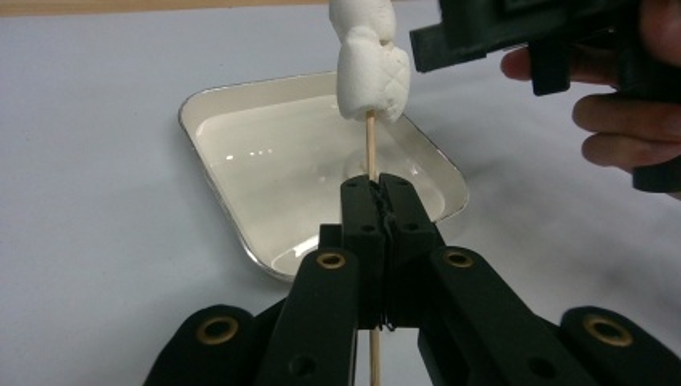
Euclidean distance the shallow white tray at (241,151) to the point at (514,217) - 19.3 cm.
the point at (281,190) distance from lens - 20.9 cm.
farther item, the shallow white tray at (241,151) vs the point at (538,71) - The shallow white tray at (241,151).
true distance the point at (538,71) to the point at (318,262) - 18.2 cm.
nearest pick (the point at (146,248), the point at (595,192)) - The point at (146,248).
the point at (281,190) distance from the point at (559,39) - 16.9 cm.
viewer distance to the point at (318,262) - 7.1 cm.
